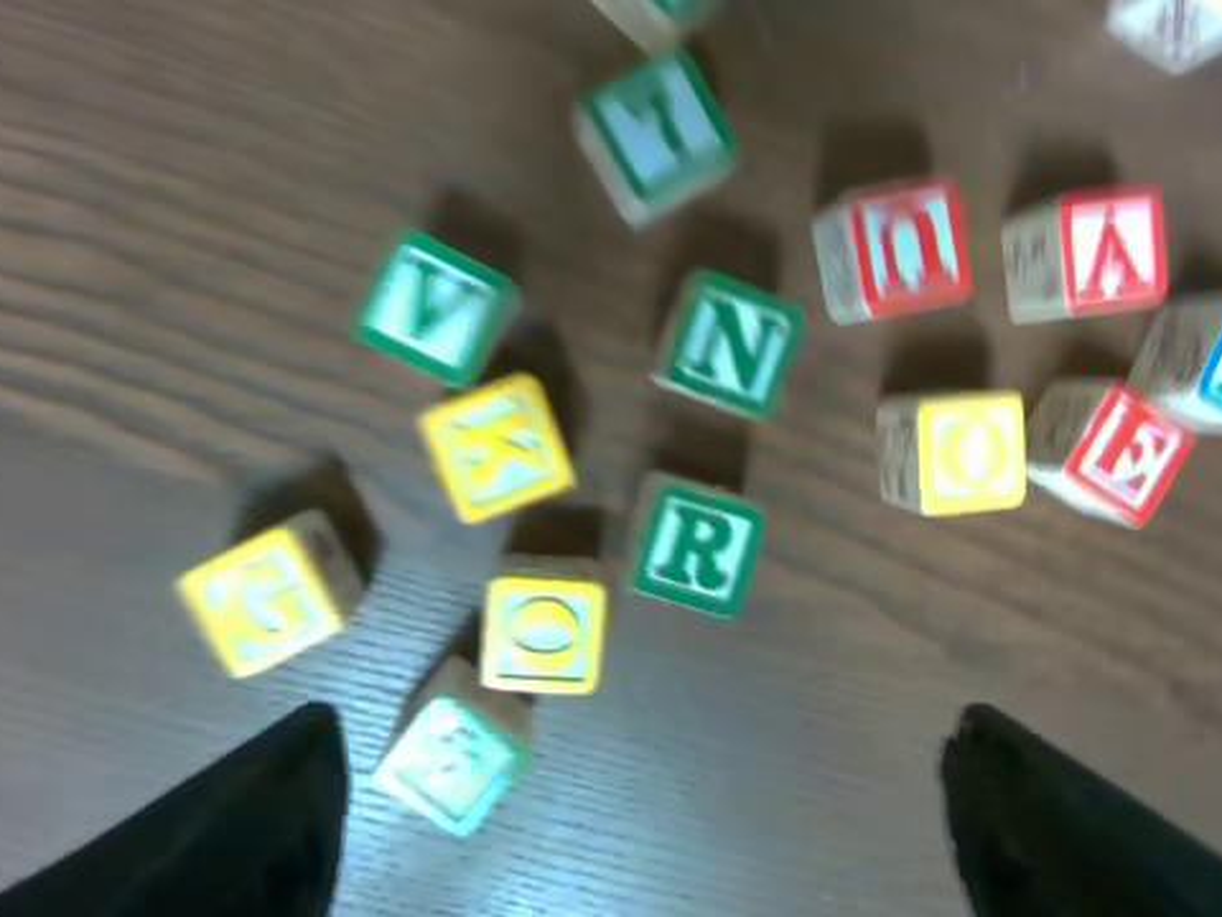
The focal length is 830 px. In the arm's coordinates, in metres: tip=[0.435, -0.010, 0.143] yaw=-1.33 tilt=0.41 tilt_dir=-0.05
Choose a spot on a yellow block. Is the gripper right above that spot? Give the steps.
Yellow block: pixel (546, 612)
Where the gripper would land: (573, 542)
Gap right in the image ≈ -0.008 m
Gap up in the image ≈ -0.013 m
Image right, in the arm's axes = (cos(yaw), sin(yaw)) = (cos(-1.33), sin(-1.33)) = (0.238, -0.971)
Image up, in the arm's axes = (-sin(yaw), cos(yaw)) = (0.971, 0.238)
Move = gap right * image right + gap up * image up = -0.008 * (0.238, -0.971) + (-0.013) * (0.971, 0.238) = (-0.015, 0.005) m
Target = tip + move = (0.435, -0.010) + (-0.015, 0.005) = (0.420, -0.005) m
Length of the move = sqrt((-0.015)^2 + 0.005^2) = 0.016 m
Lined up (within 0.02 m)? 0.016 < 0.02, so yes
